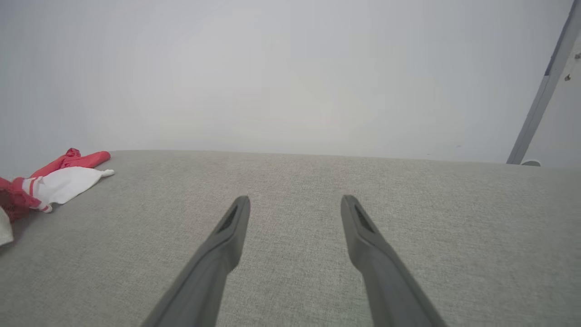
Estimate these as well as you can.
**Question:** Distance between the spot at pixel [242, 166] and the spot at pixel [77, 215] please
In inches, please. A rough figure will do. Tell me briefly.
**Answer:** approx 9in

**Question:** What's the distance to the spot at pixel [42, 260] from the camera position? In inches, please. A rough figure will do. Answer in a sentence.
**Answer:** It's about 9in away.

**Question:** how far behind the spot at pixel [363, 236], depth-wise, is the spot at pixel [175, 86]? In inches, please. A rough figure will do. Tell me briefly.
**Answer:** Roughly 19in.

**Question:** What's the distance to the spot at pixel [242, 166] from the camera position? In inches, please. A rough figure will do. Tell me briefly.
**Answer:** Somewhere near 14in.

**Question:** the depth at the spot at pixel [324, 82]? In inches, please. A rough figure will do. Tell me briefly.
**Answer:** Estimated at 19in.

**Question:** Please report the distance between the lens and the spot at pixel [77, 215]. In inches, please. A rough figure will do. Tell me briefly.
**Answer:** 12in or so.

